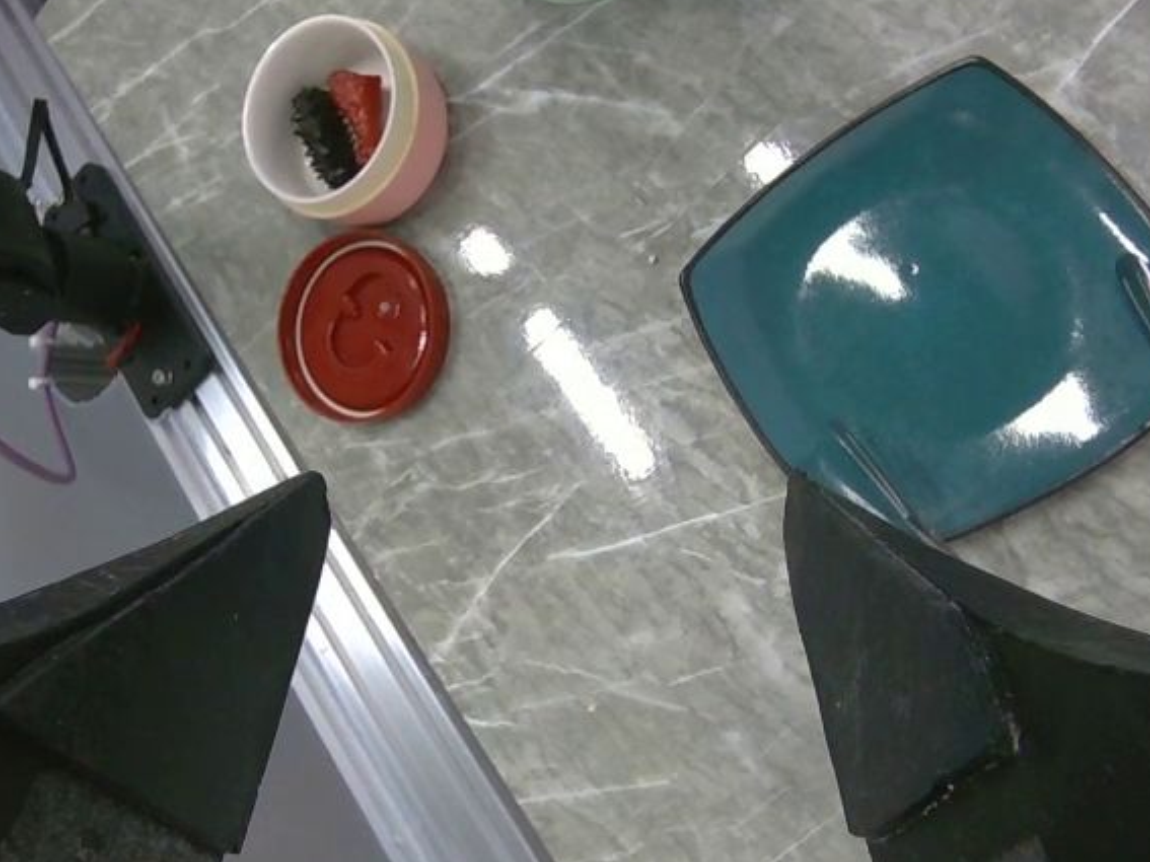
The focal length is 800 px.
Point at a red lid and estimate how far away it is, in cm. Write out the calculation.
Pixel: (364, 309)
Opposite edges: (364, 230), (364, 420)
Size in pixels = 420 − 230 = 190 px
True size ≈ 11.7 cm
Depth = focal length × true size ÷ size in pixels = 800 × 11.7 ÷ 190 = 49.3 cm
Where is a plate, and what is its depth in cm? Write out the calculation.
Pixel: (913, 297)
Opposite edges: (768, 445), (1127, 184)
Size in pixels = √((1127 − 768)² + (445 − 184)²) = 444 px
True size ≈ 18.6 cm
Depth = focal length × true size ÷ size in pixels = 800 × 18.6 ÷ 444 = 33.5 cm
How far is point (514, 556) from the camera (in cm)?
45.5
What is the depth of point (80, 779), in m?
0.078
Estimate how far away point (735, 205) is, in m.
0.413
